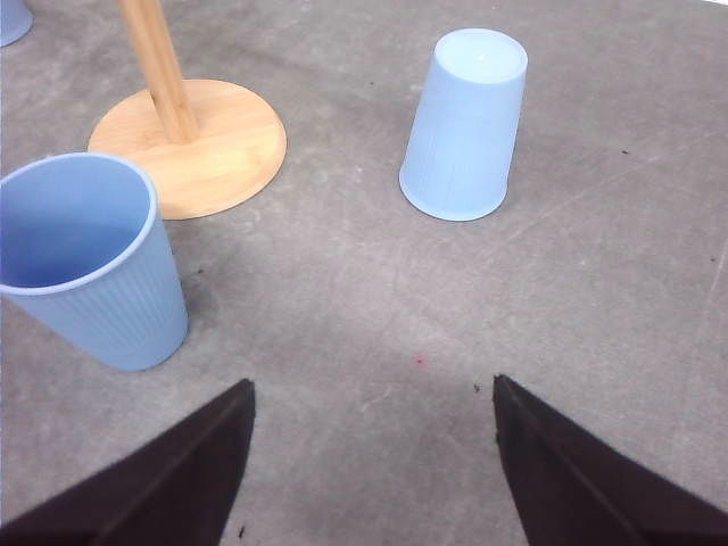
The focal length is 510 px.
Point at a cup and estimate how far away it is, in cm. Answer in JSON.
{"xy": [87, 262], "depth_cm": 29.0}
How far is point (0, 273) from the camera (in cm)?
23.8
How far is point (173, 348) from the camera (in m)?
0.305
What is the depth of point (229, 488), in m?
0.106
